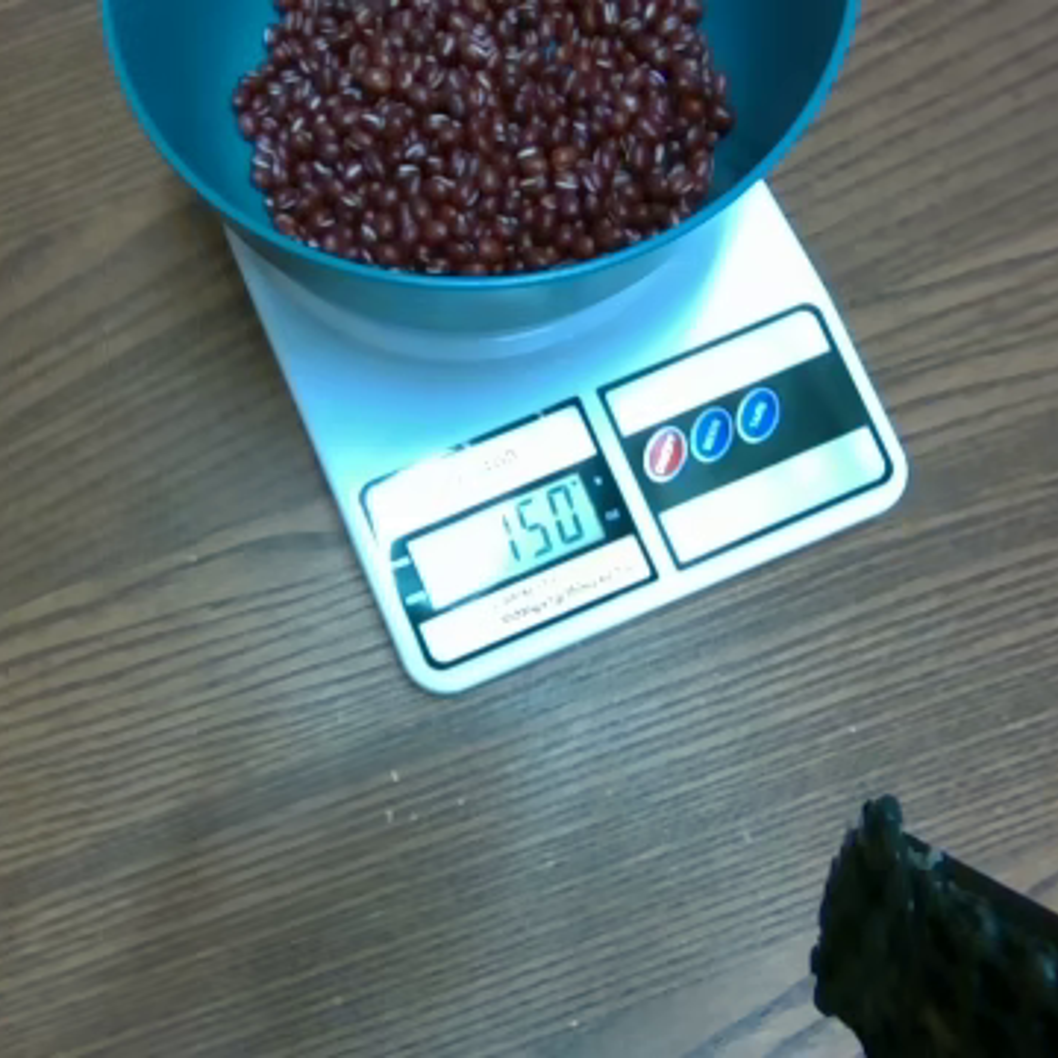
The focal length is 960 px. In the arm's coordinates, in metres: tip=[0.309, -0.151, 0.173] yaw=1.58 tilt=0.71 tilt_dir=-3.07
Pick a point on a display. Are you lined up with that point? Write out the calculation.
Display: at (539, 527)
Going straight down, the gripper lands at: (417, 808)
Gap right in the picture ≈ 0.035 m
Gap up in the picture ≈ 0.077 m
Picture right, in the arm's axes = (cos(yaw), sin(yaw)) = (cos(1.58), sin(1.58)) = (-0.009, 1.000)
Picture up, in the arm's axes = (-sin(yaw), cos(yaw)) = (-1.000, -0.009)
Move = gap right · picture right + gap up · picture up = 0.035 · (-0.009, 1.000) + 0.077 · (-1.000, -0.009) = (-0.077, 0.034) m
Goal = tip + move = (0.309, -0.151) + (-0.077, 0.034) = (0.232, -0.117) m
Distance to move = √((-0.077)² + 0.034²) = 0.084 m
Lined up (within 0.02 m)? 0.084 ≥ 0.02, so no
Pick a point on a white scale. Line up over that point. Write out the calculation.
White scale: at (571, 480)
Going straight down, the gripper lands at: (417, 808)
Gap right in the picture ≈ 0.044 m
Gap up in the picture ≈ 0.090 m
Picture right, in the arm's axes = (cos(yaw), sin(yaw)) = (cos(1.58), sin(1.58)) = (-0.009, 1.000)
Picture up, in the arm's axes = (-sin(yaw), cos(yaw)) = (-1.000, -0.009)
Move = gap right · picture right + gap up · picture up = 0.044 · (-0.009, 1.000) + 0.090 · (-1.000, -0.009) = (-0.090, 0.043) m
Goal = tip + move = (0.309, -0.151) + (-0.090, 0.043) = (0.219, -0.108) m
Distance to move = √((-0.090)² + 0.043²) = 0.100 m
Already lined up (within 0.02 m)? 0.100 ≥ 0.02, so no
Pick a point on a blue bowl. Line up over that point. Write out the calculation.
Blue bowl: at (186, 42)
Going straight down, the gripper lands at: (417, 808)
Gap right in the picture ≈ -0.057 m
Gap up in the picture ≈ 0.190 m
Picture right, in the arm's axes = (cos(yaw), sin(yaw)) = (cos(1.58), sin(1.58)) = (-0.009, 1.000)
Picture up, in the arm's axes = (-sin(yaw), cos(yaw)) = (-1.000, -0.009)
Move = gap right · picture right + gap up · picture up = -0.057 · (-0.009, 1.000) + 0.190 · (-1.000, -0.009) = (-0.189, -0.059) m
Goal = tip + move = (0.309, -0.151) + (-0.189, -0.059) = (0.120, -0.210) m
Distance to move = √((-0.189)² + (-0.059)²) = 0.198 m
Already lined up (within 0.02 m)? 0.198 ≥ 0.02, so no
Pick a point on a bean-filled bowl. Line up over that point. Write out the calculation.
Bean-filled bowl: at (459, 157)
Going straight down, the gripper lands at: (417, 808)
Gap right in the picture ≈ 0.013 m
Gap up in the picture ≈ 0.164 m
Picture right, in the arm's axes = (cos(yaw), sin(yaw)) = (cos(1.58), sin(1.58)) = (-0.009, 1.000)
Picture up, in the arm's axes = (-sin(yaw), cos(yaw)) = (-1.000, -0.009)
Move = gap right · picture right + gap up · picture up = 0.013 · (-0.009, 1.000) + 0.164 · (-1.000, -0.009) = (-0.164, 0.012) m
Goal = tip + move = (0.309, -0.151) + (-0.164, 0.012) = (0.145, -0.139) m
Distance to move = √((-0.164)² + 0.012²) = 0.164 m
Already lined up (within 0.02 m)? 0.164 ≥ 0.02, so no
